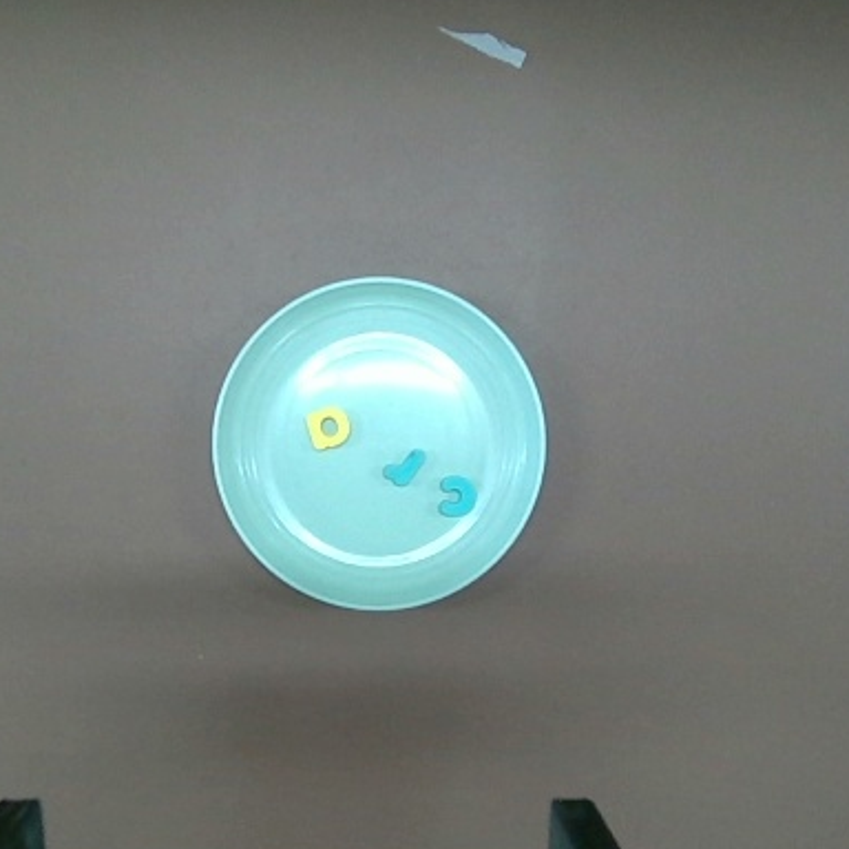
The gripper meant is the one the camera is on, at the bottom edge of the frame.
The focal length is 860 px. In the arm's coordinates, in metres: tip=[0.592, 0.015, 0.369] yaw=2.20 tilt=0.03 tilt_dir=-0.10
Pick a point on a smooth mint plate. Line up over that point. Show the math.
Smooth mint plate: at (379, 416)
Spot straight below the gripper: (351, 526)
Error right in the image ~ 0.018 m
Error up in the image ~ 0.067 m
Image right, in the arm's axes = (cos(yaw), sin(yaw)) = (cos(2.20), sin(2.20)) = (-0.589, 0.808)
Image up, in the arm's axes = (-sin(yaw), cos(yaw)) = (-0.808, -0.589)
Move = error right * image right + error up * image up = 0.018 * (-0.589, 0.808) + 0.067 * (-0.808, -0.589) = (-0.065, -0.025) m
New position = tip + move = (0.592, 0.015) + (-0.065, -0.025) = (0.527, -0.010) m
Distance to move = sqrt((-0.065)**2 + (-0.025)**2) = 0.070 m
Lined up before moving (within 0.02 m)? 0.070 >= 0.02, so no
